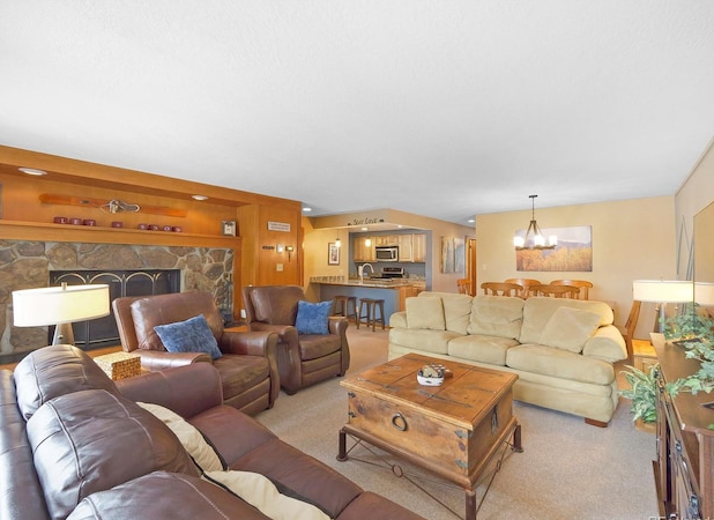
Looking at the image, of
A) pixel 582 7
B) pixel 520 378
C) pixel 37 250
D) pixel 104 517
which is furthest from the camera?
pixel 37 250

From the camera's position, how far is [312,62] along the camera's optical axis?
1699 mm

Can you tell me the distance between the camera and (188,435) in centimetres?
123

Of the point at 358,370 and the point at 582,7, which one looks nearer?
the point at 582,7

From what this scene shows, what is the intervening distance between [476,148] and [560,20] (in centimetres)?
157

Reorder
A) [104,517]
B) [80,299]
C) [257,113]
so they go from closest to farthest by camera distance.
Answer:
1. [104,517]
2. [80,299]
3. [257,113]

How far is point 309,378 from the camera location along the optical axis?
3.31 metres

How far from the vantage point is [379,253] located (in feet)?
27.8

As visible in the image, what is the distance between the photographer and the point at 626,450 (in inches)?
89.9

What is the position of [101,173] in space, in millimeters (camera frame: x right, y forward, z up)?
(-2806, 3617, 943)

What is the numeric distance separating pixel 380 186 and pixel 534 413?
3.04 metres

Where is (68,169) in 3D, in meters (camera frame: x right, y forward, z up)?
(-2.99, 3.41, 0.94)

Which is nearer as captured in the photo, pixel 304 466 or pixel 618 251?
pixel 304 466

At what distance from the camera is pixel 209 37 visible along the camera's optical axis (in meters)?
1.51

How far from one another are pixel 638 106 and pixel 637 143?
2.85ft

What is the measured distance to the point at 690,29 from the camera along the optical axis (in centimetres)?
145

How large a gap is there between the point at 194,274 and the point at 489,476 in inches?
182

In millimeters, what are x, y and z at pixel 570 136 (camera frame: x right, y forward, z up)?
(1688, 2658, 975)

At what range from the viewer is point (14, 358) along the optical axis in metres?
3.49

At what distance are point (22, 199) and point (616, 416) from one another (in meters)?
6.27

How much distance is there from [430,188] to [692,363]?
337 cm

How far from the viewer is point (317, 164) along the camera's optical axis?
3.49 m

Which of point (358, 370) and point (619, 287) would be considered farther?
point (619, 287)
